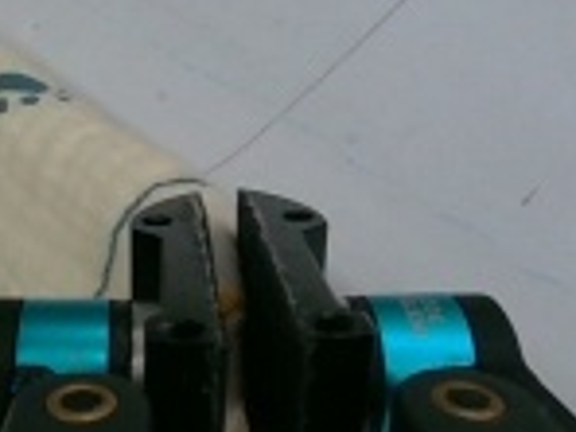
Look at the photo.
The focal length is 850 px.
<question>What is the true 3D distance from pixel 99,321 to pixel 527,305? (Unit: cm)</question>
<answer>They're about 10.1 cm apart.</answer>
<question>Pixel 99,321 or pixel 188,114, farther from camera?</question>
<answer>Pixel 188,114 is the more distant one.</answer>
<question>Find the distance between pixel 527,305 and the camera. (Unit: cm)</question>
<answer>Roughly 16.2 cm.</answer>
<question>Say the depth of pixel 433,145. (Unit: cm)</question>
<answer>The depth is 18.5 cm.</answer>
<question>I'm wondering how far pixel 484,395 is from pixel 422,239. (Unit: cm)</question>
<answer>About 10.0 cm, straight-line.</answer>
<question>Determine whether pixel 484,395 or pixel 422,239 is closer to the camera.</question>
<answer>Closer: pixel 484,395</answer>
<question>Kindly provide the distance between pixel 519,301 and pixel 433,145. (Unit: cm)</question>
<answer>roughly 3.9 cm</answer>
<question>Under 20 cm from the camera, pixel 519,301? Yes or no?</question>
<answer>Yes.</answer>
